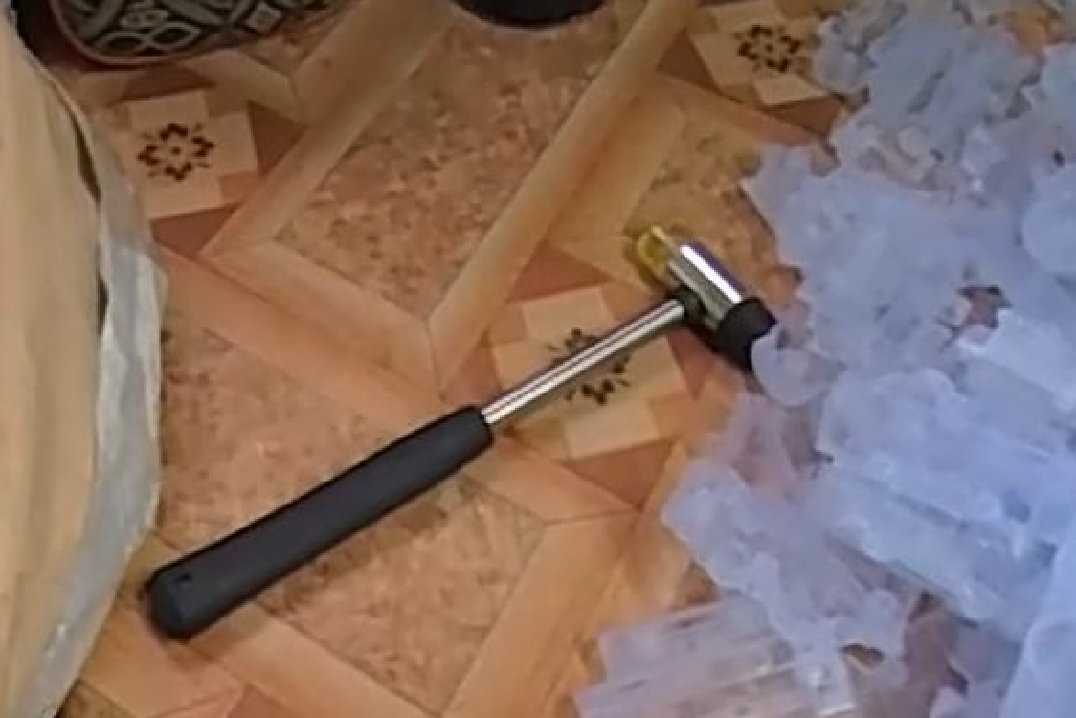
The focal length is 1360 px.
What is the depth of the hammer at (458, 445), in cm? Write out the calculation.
Edges: (145, 596), (763, 299)
Real size across the line of sight ≈ 20.9 cm
Apparent size = √((763 − 145)² + (596 − 299)²) = 686 px
Depth = focal length × real size / apparent size = 1360 × 20.9 / 686 = 41.4 cm
